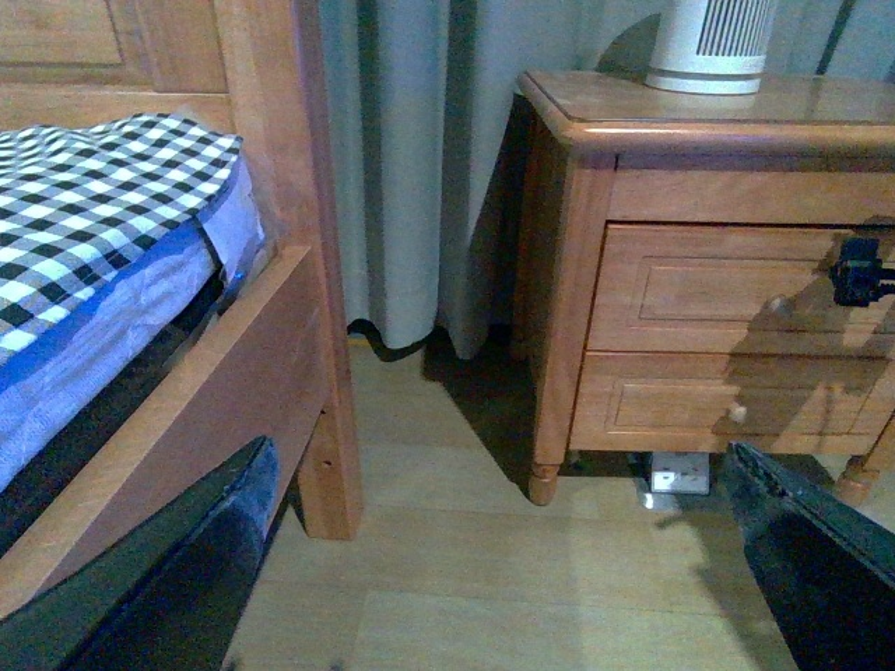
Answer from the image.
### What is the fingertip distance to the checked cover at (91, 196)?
The checked cover at (91, 196) is 29.8 cm away.

